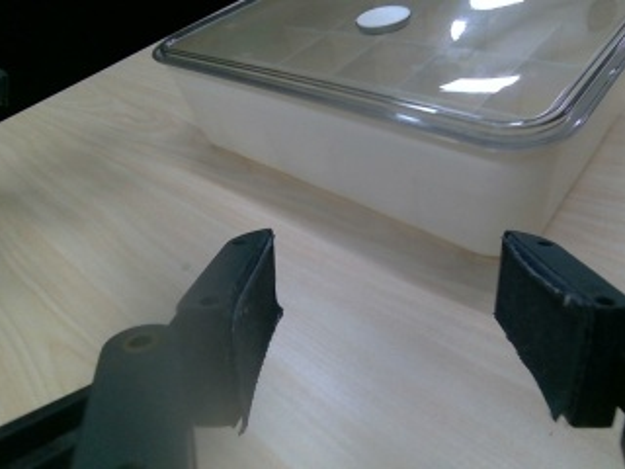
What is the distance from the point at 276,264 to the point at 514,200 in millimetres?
137

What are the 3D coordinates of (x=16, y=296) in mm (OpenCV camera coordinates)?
(-191, 40, 292)

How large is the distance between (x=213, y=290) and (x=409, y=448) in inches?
5.07

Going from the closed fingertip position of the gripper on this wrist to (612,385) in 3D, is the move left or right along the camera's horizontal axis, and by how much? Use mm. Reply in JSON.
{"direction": "right", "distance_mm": 31}

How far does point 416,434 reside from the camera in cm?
16.8

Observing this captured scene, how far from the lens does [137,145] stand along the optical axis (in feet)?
1.32

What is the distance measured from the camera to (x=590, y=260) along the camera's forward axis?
203 mm

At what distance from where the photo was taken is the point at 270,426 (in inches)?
7.32

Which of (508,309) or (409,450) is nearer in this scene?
(508,309)

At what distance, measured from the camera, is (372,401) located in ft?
0.60

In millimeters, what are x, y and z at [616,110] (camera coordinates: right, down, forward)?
(193, -79, 251)

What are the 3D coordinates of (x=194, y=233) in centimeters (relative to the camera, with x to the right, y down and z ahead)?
(-7.8, -0.1, 29.3)

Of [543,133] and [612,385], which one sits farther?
[543,133]

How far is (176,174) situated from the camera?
35.1 centimetres

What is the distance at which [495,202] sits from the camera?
0.18 meters

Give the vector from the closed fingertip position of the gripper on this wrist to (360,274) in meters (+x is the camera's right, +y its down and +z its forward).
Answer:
(0.008, 0.016, 0.122)

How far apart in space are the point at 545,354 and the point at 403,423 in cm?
11.0

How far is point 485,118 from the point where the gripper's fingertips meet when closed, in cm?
9.3

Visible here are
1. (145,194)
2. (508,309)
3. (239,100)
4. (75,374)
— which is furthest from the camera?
(145,194)

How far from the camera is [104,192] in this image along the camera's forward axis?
0.36 metres

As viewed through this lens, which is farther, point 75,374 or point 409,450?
point 75,374

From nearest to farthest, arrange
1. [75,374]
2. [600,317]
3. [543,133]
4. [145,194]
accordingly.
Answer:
[600,317]
[543,133]
[75,374]
[145,194]

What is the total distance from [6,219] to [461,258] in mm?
358

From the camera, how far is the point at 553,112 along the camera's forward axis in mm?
156

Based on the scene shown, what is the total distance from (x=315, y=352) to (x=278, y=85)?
0.14 m

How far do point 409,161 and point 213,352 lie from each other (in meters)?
0.15

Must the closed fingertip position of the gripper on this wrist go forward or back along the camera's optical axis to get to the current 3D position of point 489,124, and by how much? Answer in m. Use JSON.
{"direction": "forward", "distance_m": 0.052}
